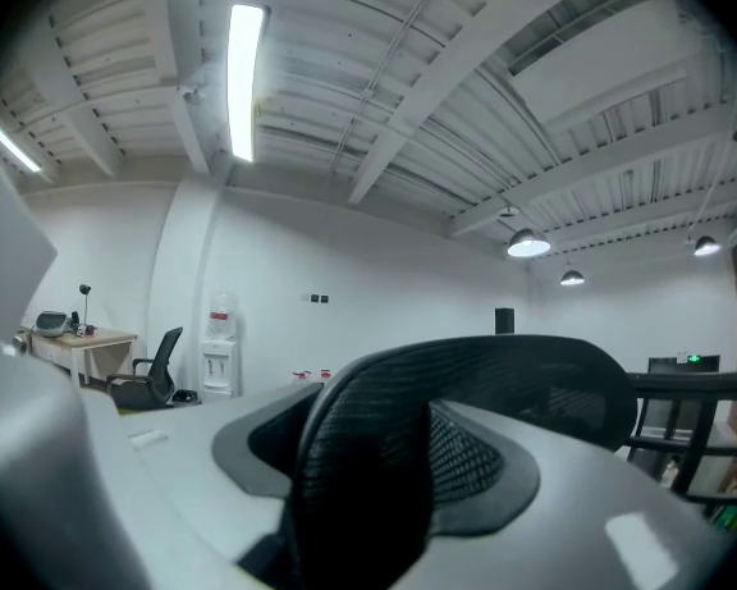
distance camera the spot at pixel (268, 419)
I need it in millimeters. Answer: Looks like 66 millimeters.
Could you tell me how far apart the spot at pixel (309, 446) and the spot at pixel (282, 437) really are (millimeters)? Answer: My estimate is 15 millimeters.
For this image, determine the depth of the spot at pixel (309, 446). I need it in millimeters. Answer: The camera is 79 millimeters from the spot at pixel (309, 446).
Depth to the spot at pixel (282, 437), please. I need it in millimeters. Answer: 73 millimeters or so.
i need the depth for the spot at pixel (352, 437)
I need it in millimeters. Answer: Around 86 millimeters.
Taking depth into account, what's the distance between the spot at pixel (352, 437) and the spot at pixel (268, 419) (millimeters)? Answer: Somewhere around 44 millimeters.
